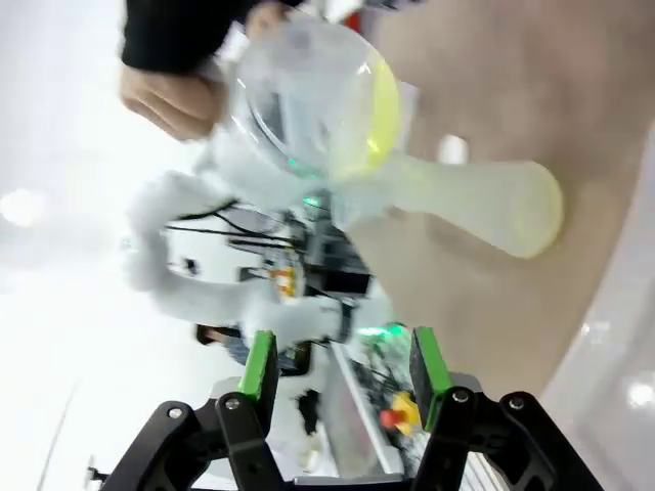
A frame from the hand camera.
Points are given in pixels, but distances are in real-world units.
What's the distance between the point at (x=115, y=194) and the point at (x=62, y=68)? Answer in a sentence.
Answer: The distance is about 184.7 cm.
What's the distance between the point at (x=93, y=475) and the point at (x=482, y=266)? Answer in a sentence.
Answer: The distance is about 74.4 cm.
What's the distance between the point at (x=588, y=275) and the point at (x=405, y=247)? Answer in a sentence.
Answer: The distance is about 38.9 cm.
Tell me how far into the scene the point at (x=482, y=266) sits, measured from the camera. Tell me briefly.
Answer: Close to 45.0 cm.
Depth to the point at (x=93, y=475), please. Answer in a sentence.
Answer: It's about 49.4 cm away.
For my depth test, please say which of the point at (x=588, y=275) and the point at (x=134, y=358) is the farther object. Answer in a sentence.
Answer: It's the point at (x=134, y=358).
